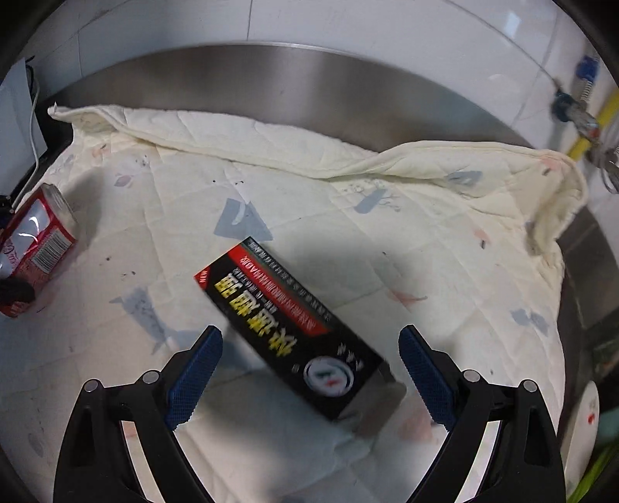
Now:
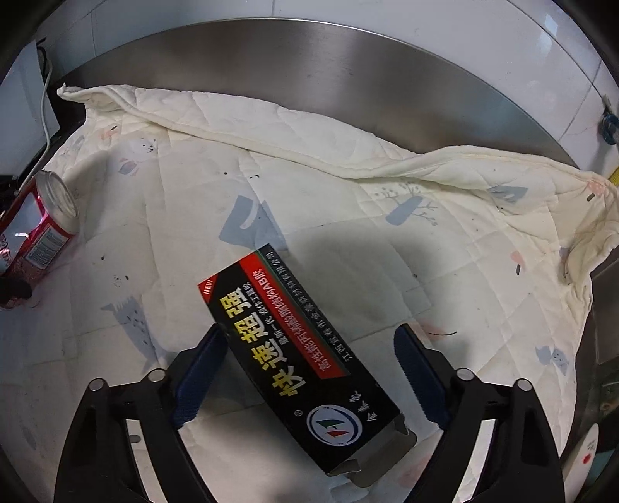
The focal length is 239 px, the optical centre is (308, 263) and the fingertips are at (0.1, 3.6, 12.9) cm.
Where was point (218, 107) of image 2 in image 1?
[202, 124]
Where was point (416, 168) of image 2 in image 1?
[376, 164]
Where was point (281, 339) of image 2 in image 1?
[271, 308]
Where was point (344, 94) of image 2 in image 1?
[314, 106]
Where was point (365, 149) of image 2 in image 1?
[333, 152]
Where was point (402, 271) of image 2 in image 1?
[372, 250]
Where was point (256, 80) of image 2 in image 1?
[234, 99]
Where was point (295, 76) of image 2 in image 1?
[269, 93]
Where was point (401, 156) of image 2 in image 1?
[364, 156]
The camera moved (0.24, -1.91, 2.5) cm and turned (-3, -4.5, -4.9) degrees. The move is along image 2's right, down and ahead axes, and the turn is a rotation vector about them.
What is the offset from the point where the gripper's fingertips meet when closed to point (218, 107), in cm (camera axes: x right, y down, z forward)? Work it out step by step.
In image 1: (202, 124)
Lens distortion: too large to triangulate
Depth ≈ 18.2 cm
Right of the camera ≈ -8.7 cm
Down from the camera ≈ -15.0 cm
From the fingertips = (right, down, depth) − fingertips = (-8.7, -15.0, 18.2) − (0.1, 3.6, 12.9) = (-8.8, -18.6, 5.3) cm
Between the fingers? no
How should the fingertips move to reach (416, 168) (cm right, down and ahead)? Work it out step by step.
In image 1: (376, 164)
Lens distortion: too large to triangulate
Depth ≈ 16.0 cm
Right of the camera ≈ 8.3 cm
Down from the camera ≈ -7.3 cm
From the fingertips = (right, down, depth) − fingertips = (8.3, -7.3, 16.0) − (0.1, 3.6, 12.9) = (8.2, -10.9, 3.1) cm
Between the fingers? no
